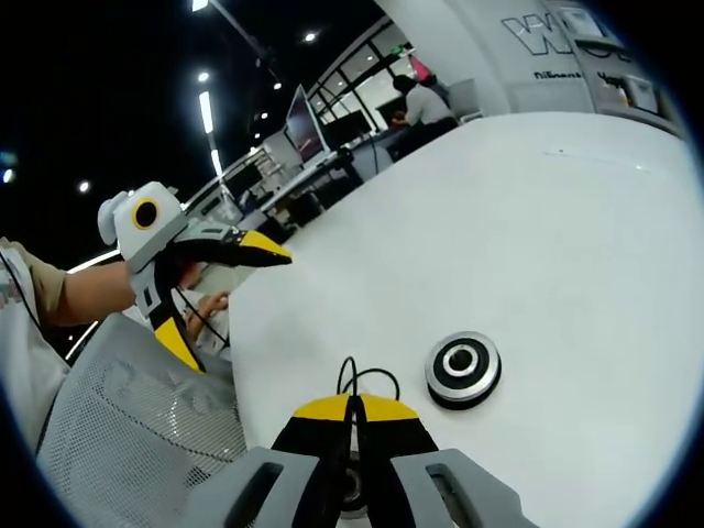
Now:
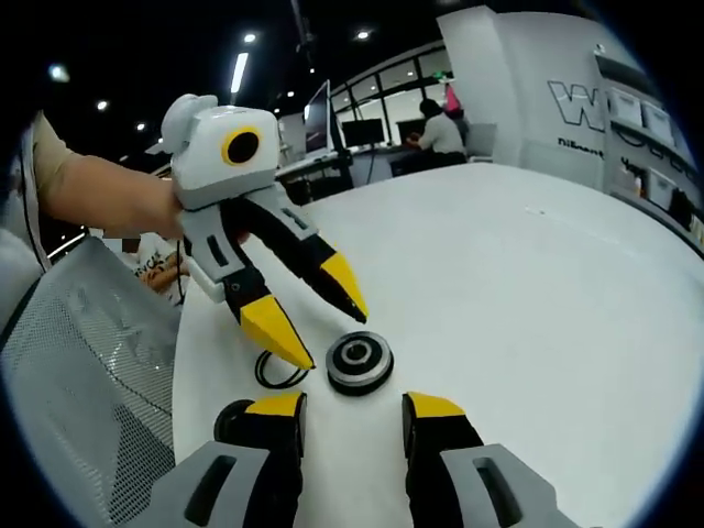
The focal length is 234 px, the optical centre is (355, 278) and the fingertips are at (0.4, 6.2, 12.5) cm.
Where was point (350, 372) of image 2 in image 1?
[456, 385]
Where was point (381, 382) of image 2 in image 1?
[490, 390]
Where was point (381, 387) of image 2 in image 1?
[491, 396]
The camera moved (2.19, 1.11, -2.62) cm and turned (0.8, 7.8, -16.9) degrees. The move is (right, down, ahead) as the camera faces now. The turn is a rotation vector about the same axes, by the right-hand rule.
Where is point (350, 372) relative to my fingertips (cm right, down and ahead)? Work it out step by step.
Match in image 1: (456, 385)
Lens distortion: too large to triangulate
Estimated depth ≈ 13.3 cm
Right of the camera ≈ -0.3 cm
Down from the camera ≈ 5.7 cm
Offset = (right, down, depth) - fingertips = (-0.3, 5.7, 13.3) - (0.4, 6.2, 12.5) = (-0.7, -0.5, 0.8) cm
Between the fingers? maybe
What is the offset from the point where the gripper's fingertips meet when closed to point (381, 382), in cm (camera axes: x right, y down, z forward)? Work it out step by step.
Match in image 1: (490, 390)
Lens distortion: too large to triangulate
Estimated depth ≈ 13.1 cm
Right of the camera ≈ 1.6 cm
Down from the camera ≈ 6.3 cm
Offset = (right, down, depth) - fingertips = (1.6, 6.3, 13.1) - (0.4, 6.2, 12.5) = (1.2, 0.1, 0.6) cm
Between the fingers? maybe
